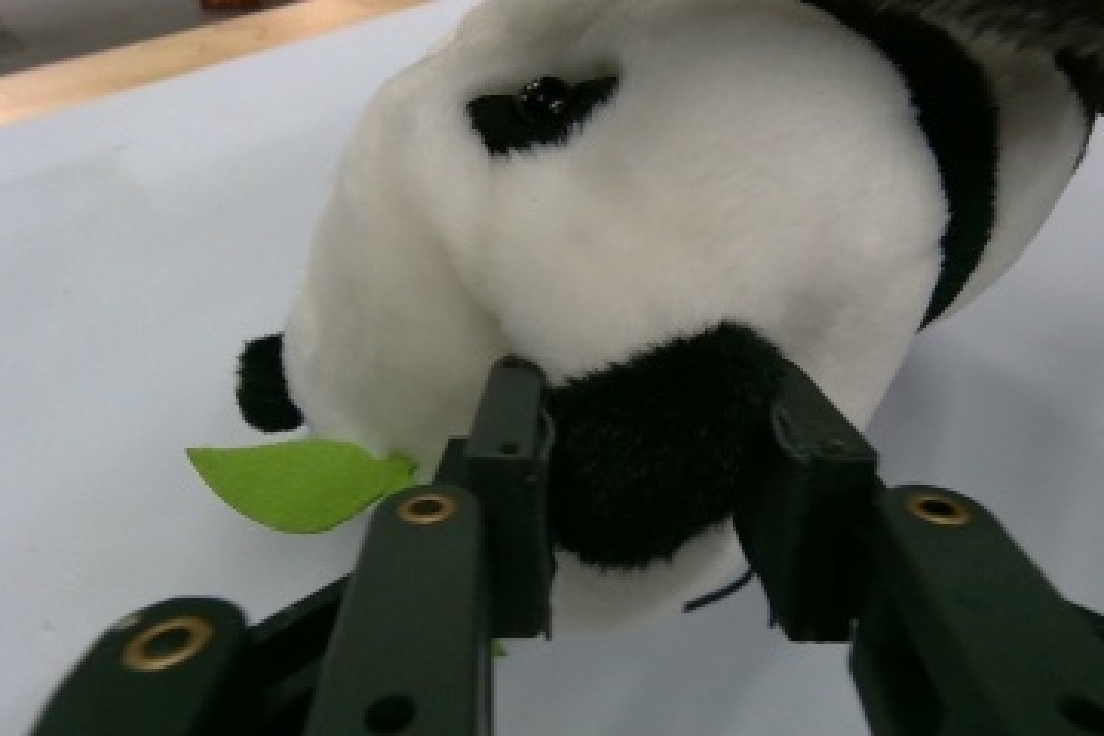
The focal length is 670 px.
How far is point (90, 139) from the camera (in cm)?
24.9
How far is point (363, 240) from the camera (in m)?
0.13
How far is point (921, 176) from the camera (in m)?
0.12
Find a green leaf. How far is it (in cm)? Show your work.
Location: (299, 479)
Edges: (302, 440), (302, 532)
Span in the image = 532 - 440 = 92 px
Actual span: about 1.9 cm
Distance from the camera = focal length * actual span / span in the image = 670 * 1.9 / 92 = 13.8 cm
